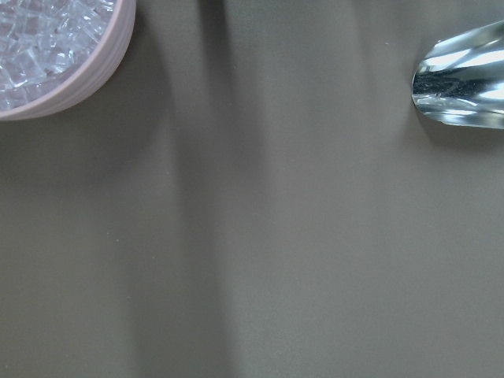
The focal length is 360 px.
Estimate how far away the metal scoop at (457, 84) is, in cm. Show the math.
True span ≈ 7.8 cm
Edge pixels: (457, 35), (457, 125)
Span in pixels = 125 − 35 = 90 px
Distance from the camera = focal length × true span / span in pixels = 360 × 7.8 / 90 = 31.2 cm
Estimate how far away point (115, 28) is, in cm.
23.4
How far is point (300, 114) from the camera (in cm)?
32.4
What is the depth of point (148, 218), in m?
0.327
